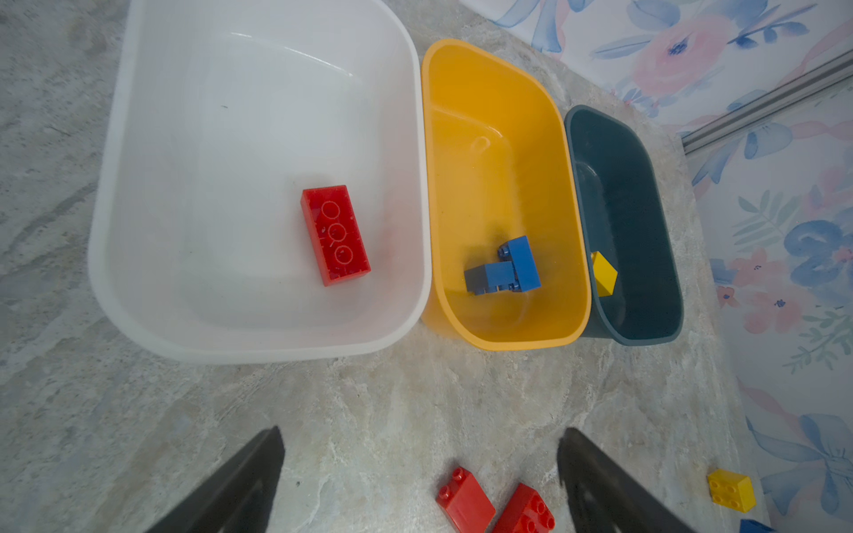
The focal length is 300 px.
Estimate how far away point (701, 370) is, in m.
0.464
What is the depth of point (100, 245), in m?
0.125
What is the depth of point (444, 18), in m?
0.352
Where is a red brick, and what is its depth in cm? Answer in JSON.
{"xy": [336, 234], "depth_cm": 21.6}
